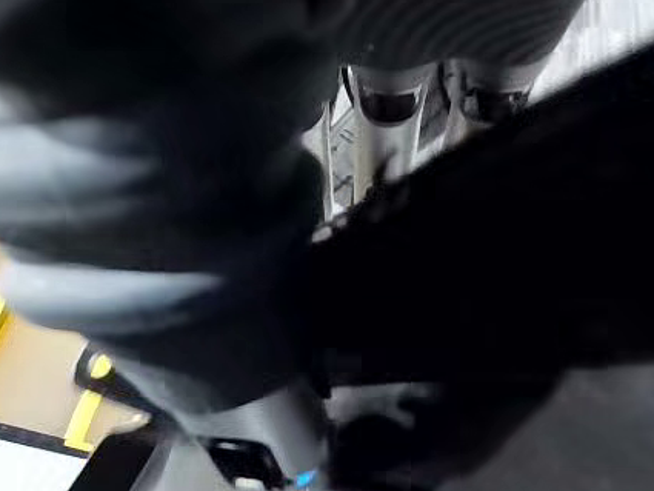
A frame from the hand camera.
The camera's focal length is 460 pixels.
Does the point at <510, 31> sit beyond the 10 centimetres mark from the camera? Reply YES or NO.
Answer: NO
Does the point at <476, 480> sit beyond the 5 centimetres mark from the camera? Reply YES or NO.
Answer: YES
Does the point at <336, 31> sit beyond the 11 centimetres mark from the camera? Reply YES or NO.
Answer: NO
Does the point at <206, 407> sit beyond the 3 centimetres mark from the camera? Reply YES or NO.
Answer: YES
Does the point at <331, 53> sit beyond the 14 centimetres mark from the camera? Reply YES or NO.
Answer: NO
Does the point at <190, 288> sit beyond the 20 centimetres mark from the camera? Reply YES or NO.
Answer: NO
